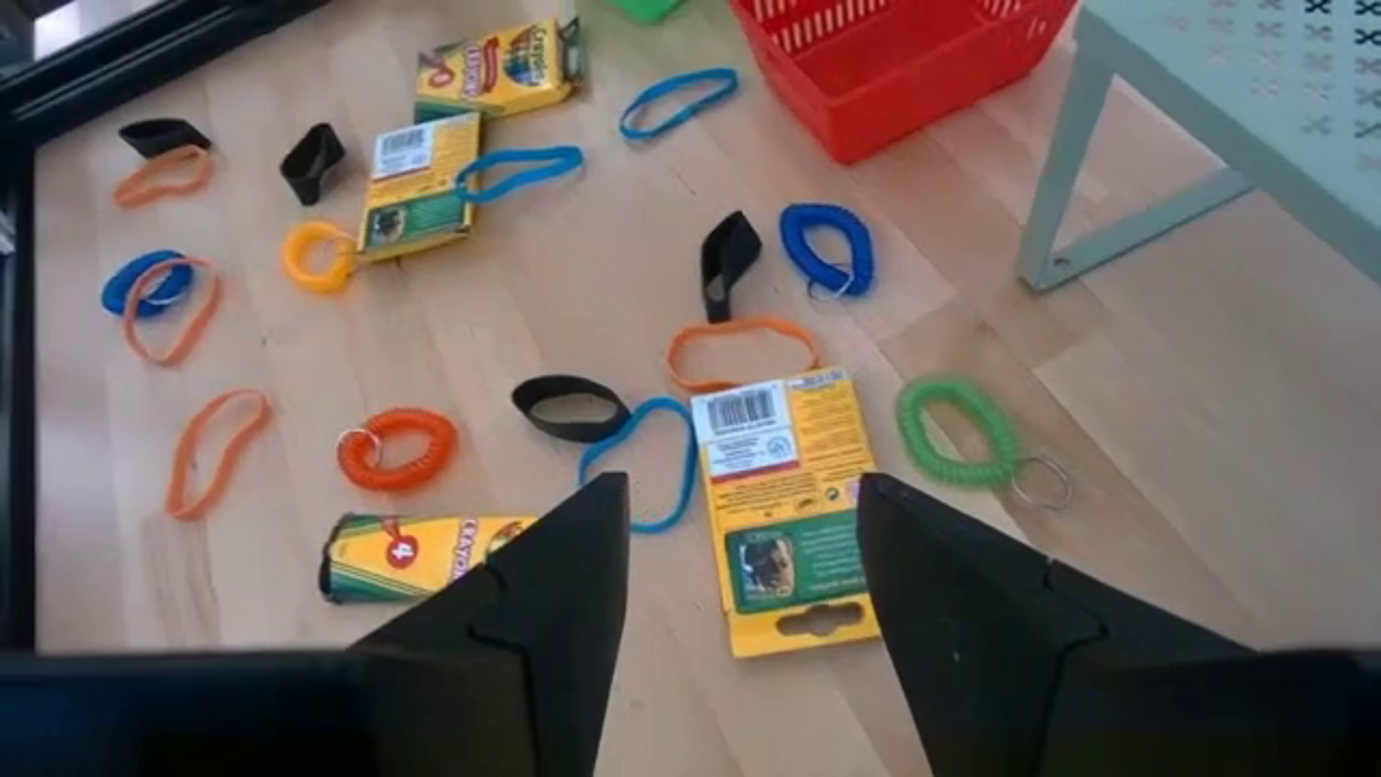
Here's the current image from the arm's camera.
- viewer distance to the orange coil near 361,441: 34.7 centimetres
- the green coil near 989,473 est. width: 4.6 centimetres
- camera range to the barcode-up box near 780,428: 30.1 centimetres
